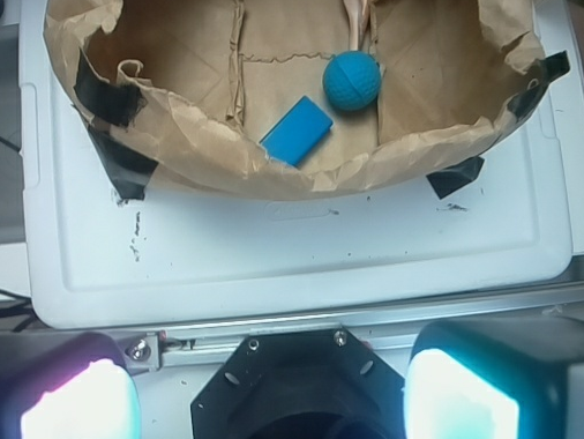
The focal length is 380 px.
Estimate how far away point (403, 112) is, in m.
0.276
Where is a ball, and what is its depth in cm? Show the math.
Pixel: (352, 80)
Opposite edges: (352, 51), (352, 110)
Span in the image = 110 − 51 = 59 px
True span ≈ 3.9 cm
Depth = focal length × true span / span in the image = 380 × 3.9 / 59 = 25.1 cm
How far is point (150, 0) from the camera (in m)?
0.284
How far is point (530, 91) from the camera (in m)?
0.152
